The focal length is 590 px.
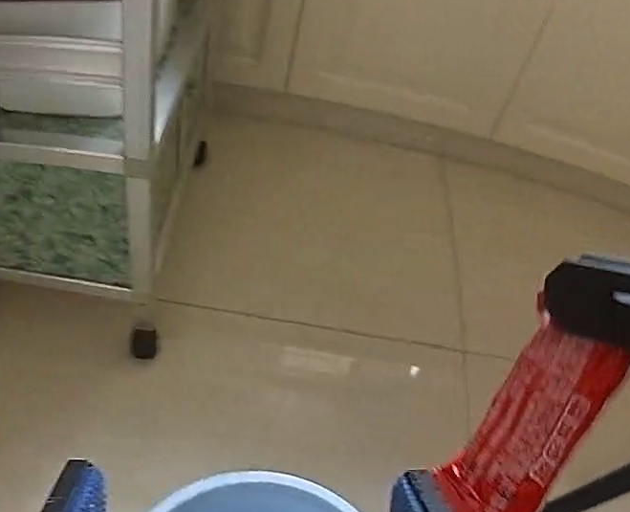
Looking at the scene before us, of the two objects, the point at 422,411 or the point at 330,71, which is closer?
the point at 422,411

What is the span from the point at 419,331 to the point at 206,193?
427mm

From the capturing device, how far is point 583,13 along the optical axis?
3.055 feet

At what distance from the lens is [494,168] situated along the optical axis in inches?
48.59

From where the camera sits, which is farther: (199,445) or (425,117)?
(425,117)

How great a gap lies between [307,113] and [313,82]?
75mm

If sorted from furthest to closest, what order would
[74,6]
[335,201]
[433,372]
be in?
[335,201] > [433,372] > [74,6]

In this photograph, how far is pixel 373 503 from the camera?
76.5cm

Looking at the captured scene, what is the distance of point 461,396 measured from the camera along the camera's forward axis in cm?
89.7

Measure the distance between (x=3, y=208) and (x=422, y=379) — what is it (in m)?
0.639

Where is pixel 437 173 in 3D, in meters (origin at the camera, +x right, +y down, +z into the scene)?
(0.246, -0.167, 1.199)

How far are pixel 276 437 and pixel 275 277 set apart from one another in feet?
0.880

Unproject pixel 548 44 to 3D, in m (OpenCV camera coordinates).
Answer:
(0.424, -0.387, 0.993)

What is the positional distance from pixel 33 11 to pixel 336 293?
634 mm

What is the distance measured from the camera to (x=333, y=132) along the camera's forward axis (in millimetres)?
1202

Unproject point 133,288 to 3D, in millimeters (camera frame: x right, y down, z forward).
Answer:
(-235, 40, 765)

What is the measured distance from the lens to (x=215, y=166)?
1083 millimetres

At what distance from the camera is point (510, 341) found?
3.231ft

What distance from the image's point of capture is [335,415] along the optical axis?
835mm

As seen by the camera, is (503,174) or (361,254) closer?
(361,254)

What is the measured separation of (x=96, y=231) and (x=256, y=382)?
12.32 inches

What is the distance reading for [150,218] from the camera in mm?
671

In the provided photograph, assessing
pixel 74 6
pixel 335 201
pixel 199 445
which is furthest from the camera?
pixel 335 201
